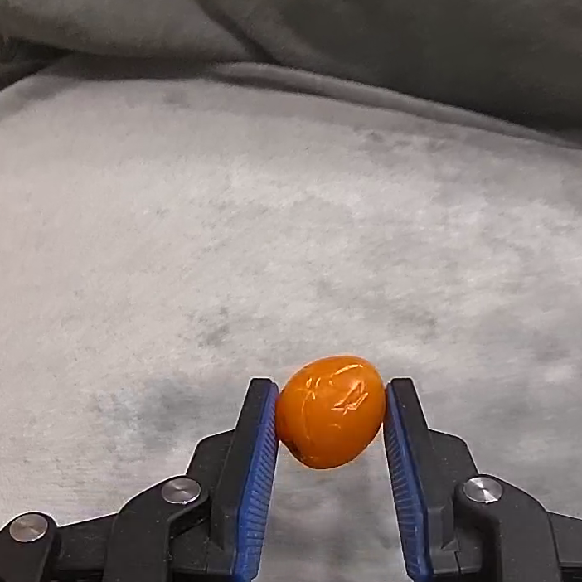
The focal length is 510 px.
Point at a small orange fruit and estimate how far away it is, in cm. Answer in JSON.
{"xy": [330, 405], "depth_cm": 11.0}
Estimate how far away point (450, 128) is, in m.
0.290
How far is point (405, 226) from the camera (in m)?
0.225
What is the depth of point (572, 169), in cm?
28.9
